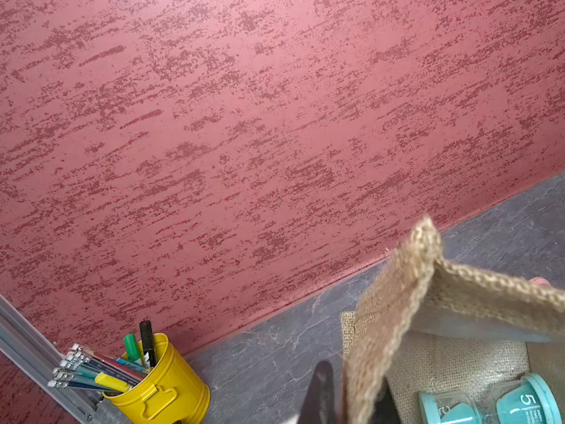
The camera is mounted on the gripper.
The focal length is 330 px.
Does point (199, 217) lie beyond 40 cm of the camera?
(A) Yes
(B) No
A
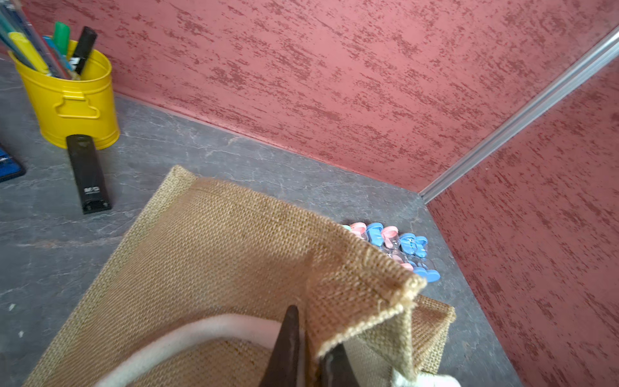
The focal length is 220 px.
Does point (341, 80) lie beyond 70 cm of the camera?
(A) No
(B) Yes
A
